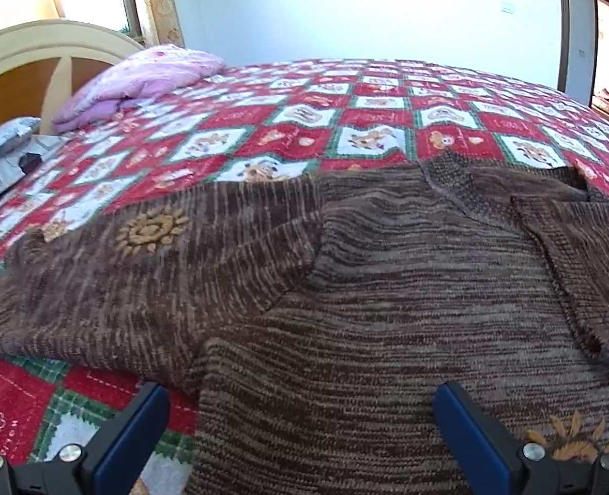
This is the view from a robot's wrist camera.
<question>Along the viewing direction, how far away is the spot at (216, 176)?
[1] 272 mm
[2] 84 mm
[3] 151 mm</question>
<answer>[1] 272 mm</answer>
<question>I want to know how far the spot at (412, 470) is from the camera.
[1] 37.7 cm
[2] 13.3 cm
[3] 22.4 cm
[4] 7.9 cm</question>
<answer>[4] 7.9 cm</answer>
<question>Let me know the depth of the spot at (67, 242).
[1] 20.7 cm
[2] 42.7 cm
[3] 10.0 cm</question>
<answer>[1] 20.7 cm</answer>
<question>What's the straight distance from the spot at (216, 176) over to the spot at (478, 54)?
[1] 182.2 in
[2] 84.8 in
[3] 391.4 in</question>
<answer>[2] 84.8 in</answer>
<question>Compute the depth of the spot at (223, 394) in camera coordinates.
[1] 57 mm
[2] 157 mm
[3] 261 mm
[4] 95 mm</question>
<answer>[4] 95 mm</answer>
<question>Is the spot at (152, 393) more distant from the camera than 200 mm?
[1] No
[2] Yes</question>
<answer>[1] No</answer>
